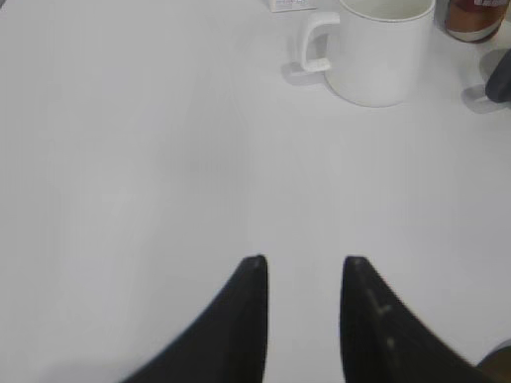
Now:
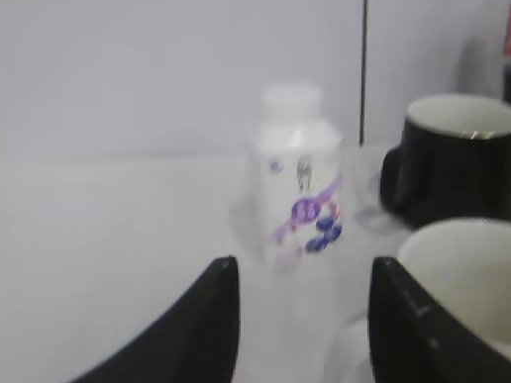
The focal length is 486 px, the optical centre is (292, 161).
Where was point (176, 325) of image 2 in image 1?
on the gripper
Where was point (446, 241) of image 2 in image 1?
out of view
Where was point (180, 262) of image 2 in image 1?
[217, 2]
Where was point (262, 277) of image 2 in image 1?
[268, 13]
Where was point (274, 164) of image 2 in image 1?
out of view
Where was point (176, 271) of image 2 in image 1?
[215, 7]
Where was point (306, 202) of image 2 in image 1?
out of view
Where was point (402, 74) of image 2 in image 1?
out of view
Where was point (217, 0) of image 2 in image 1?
out of view
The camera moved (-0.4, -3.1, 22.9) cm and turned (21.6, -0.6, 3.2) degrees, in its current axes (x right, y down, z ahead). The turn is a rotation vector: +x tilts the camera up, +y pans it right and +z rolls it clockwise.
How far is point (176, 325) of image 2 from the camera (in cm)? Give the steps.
In image 1: it moves with the camera, so can't triangulate
Depth: about 8.6 cm
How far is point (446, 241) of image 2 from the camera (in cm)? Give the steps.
In image 1: out of view, so can't triangulate
Depth: about 21.9 cm
